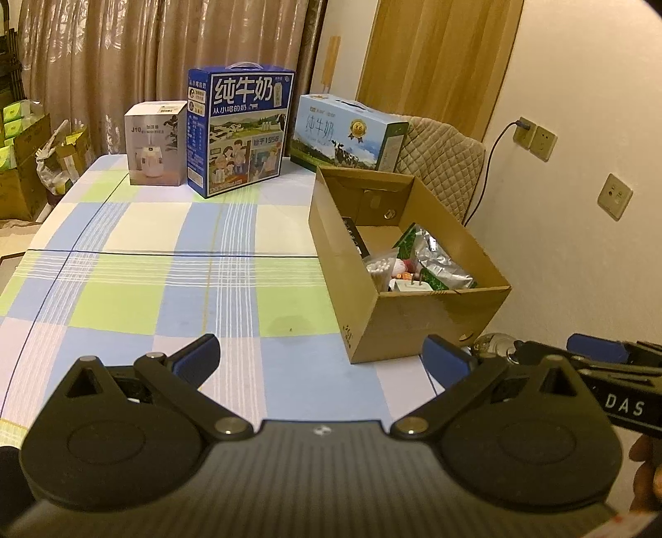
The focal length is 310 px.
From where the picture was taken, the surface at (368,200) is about 62 centimetres away.
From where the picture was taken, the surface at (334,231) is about 45 centimetres away.
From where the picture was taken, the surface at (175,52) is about 121 centimetres away.
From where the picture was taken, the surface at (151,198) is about 61 centimetres away.
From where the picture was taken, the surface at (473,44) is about 72 centimetres away.
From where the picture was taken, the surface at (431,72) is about 78 centimetres away.
